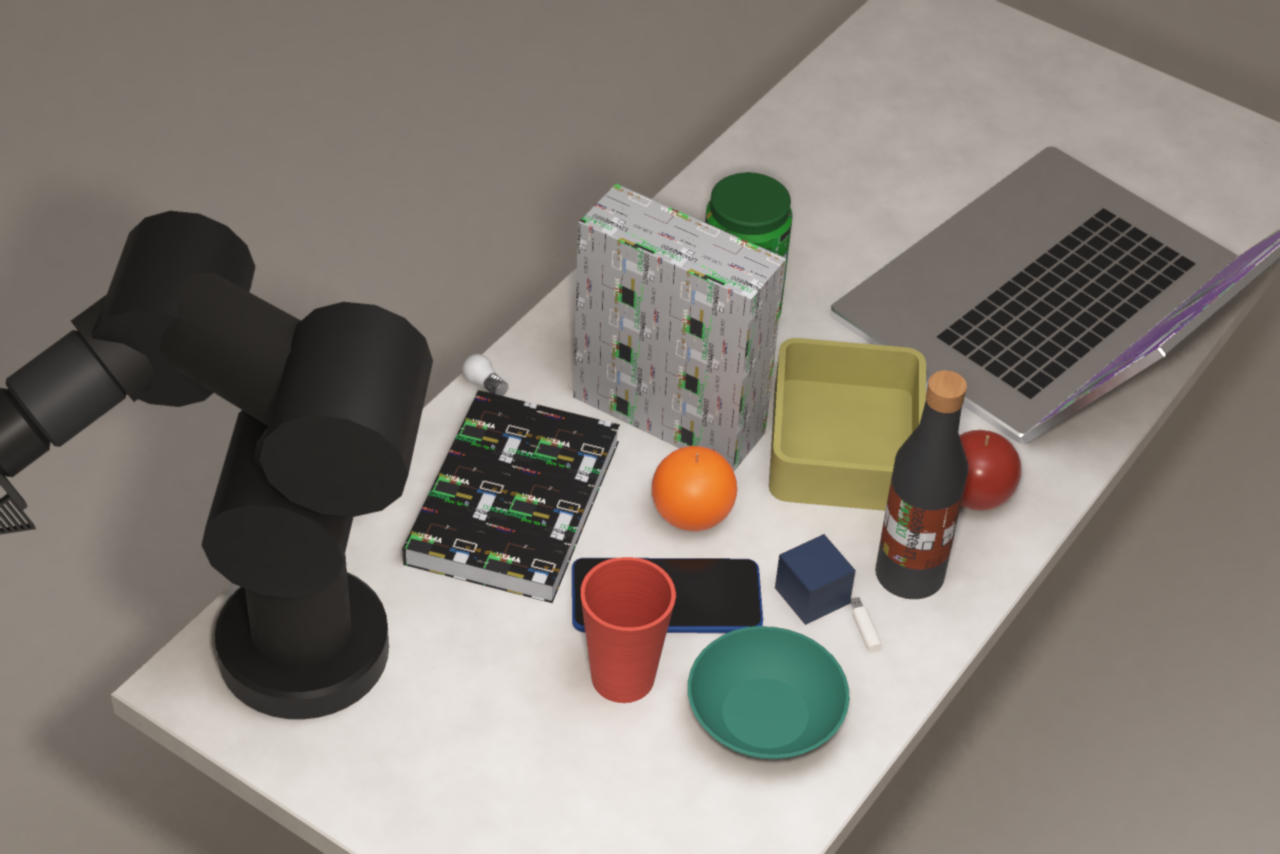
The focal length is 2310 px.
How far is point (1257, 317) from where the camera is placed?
3.29 m

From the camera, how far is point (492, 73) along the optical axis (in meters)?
3.60

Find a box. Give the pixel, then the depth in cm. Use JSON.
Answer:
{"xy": [675, 325], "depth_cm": 196.3}

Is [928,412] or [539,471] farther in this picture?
[539,471]

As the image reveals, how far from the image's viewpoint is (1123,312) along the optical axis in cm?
219.2

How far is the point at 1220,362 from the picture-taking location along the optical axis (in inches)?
126.97

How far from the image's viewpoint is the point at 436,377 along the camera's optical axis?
3.14 metres

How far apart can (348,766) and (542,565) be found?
0.24m

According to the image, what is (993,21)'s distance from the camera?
8.256 ft

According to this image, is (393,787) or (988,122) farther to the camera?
(988,122)

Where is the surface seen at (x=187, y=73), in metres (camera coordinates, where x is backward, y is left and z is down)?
(-3.564, 0.697, -0.544)

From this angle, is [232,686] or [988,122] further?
[988,122]

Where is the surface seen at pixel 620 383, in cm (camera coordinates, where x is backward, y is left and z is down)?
(-205.2, 1.7, -3.9)

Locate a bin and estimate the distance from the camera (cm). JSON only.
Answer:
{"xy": [842, 420], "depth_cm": 209.4}

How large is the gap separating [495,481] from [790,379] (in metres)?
0.31

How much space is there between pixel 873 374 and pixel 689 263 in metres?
0.28

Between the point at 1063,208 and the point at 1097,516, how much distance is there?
0.82 m

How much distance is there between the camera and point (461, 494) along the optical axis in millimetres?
1987

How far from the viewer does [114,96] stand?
11.544ft
